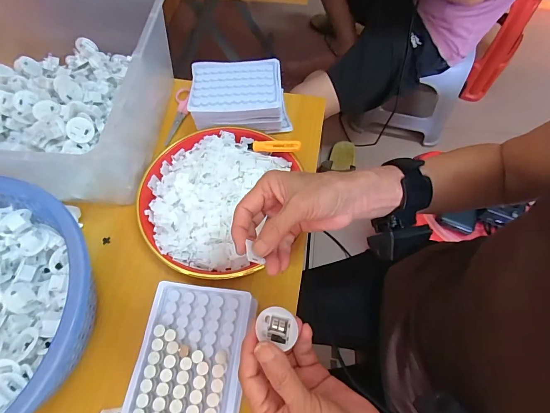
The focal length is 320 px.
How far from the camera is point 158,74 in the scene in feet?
1.69

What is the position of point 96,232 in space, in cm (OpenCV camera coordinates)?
(-23.5, 3.5, 42.3)

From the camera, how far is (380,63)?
0.80m

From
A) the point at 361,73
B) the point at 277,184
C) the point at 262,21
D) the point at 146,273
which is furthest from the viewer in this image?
the point at 262,21

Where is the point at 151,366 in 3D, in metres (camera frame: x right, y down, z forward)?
(-0.113, 0.146, 0.295)

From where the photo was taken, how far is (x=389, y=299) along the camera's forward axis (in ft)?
1.27

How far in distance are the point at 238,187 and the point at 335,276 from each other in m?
0.20

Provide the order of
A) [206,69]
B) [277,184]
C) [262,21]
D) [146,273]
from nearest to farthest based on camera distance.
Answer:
[277,184], [146,273], [206,69], [262,21]

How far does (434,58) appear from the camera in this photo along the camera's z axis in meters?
0.79

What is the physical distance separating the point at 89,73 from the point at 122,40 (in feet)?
0.28

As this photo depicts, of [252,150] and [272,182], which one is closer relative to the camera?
[272,182]

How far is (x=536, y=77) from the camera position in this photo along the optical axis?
5.423ft

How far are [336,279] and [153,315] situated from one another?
10.30 inches

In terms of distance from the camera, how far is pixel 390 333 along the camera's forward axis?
1.216 feet

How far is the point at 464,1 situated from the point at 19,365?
0.91m

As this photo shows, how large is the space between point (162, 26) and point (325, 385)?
19.99 inches

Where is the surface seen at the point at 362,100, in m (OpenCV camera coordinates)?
(0.224, -0.271, 0.825)

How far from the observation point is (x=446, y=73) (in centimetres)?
85.6

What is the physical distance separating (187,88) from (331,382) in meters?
0.48

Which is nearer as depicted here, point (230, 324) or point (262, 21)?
point (230, 324)

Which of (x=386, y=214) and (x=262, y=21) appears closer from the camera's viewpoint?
(x=386, y=214)

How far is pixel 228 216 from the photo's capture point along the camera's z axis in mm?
399

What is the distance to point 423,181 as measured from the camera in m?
0.31
